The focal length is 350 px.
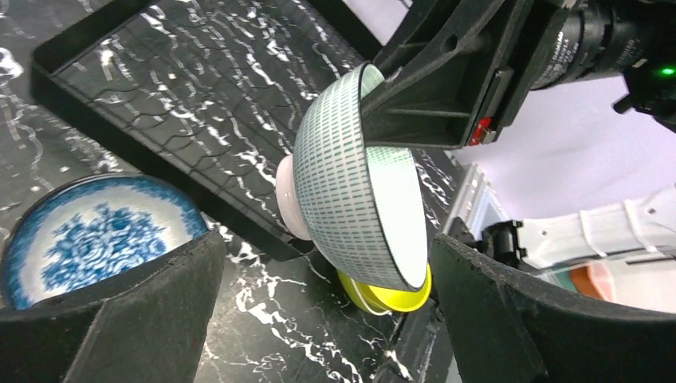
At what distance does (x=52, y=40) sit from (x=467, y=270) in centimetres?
33.1

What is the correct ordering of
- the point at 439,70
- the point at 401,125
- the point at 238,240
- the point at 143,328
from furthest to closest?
the point at 238,240, the point at 401,125, the point at 439,70, the point at 143,328

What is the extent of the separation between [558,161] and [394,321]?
521 millimetres

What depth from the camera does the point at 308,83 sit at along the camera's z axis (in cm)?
53.5

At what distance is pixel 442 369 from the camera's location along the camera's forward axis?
538 mm

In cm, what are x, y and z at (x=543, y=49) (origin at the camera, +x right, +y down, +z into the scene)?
(10.3, -7.1, 16.6)

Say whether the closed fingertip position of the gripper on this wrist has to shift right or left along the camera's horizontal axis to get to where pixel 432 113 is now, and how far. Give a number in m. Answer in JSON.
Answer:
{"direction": "right", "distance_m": 0.059}

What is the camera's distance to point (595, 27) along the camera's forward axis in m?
0.186

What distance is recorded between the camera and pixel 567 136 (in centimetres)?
69.0

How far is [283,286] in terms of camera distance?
0.406 m

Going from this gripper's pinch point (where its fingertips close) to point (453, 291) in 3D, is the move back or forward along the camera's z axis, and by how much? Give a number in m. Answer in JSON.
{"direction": "back", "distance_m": 0.030}

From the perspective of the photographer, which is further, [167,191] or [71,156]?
[71,156]

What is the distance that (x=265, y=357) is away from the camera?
0.366 m

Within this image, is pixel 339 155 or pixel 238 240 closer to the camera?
pixel 339 155

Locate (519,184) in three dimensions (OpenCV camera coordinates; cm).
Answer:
(43.9, -2.4, 80.2)

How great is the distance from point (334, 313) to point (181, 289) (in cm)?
36.1

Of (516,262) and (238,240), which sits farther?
(516,262)

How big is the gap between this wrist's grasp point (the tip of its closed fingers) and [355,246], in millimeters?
13

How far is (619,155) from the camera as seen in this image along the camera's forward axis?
2.189ft

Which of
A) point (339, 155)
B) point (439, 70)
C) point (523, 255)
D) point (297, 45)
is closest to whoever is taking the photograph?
point (339, 155)

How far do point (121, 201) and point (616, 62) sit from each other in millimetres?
341

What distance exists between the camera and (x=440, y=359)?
540 millimetres

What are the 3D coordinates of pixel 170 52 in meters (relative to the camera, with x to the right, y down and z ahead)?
(-0.189, -0.167, 0.402)

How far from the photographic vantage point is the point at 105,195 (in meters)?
0.237

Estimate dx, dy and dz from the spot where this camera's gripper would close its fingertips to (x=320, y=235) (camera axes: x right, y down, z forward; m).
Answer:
(-0.003, 0.001, 0.009)

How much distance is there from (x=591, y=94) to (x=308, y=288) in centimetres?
62.3

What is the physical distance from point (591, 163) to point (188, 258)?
32.74 inches
